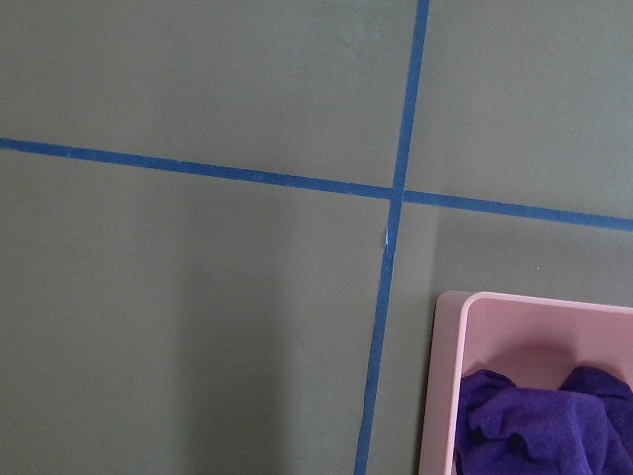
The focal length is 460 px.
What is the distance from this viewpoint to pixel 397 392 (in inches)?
15.30

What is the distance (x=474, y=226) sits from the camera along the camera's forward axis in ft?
1.279

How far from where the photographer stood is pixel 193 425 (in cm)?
38.9

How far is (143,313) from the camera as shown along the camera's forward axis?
391mm

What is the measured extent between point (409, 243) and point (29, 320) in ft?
1.094

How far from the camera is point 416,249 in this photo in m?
0.390

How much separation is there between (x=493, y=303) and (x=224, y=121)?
0.276m

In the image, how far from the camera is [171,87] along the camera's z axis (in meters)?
0.397

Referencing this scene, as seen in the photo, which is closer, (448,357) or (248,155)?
(448,357)

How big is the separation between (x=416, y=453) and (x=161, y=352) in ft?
0.765

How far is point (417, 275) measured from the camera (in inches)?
15.34

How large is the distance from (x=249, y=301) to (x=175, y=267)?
70mm

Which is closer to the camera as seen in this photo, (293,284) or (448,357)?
(448,357)

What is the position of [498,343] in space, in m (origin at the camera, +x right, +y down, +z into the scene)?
(0.152, 0.091, 0.384)

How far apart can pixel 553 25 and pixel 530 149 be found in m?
0.110

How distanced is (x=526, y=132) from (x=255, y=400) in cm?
32.5

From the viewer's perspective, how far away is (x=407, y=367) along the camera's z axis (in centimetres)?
38.9

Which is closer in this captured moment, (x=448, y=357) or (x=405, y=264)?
(x=448, y=357)

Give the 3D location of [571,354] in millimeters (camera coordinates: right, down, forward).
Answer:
(213, 100, 383)

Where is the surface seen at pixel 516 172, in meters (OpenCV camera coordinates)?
(0.170, -0.054, 0.390)

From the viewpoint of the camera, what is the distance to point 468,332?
1.262ft
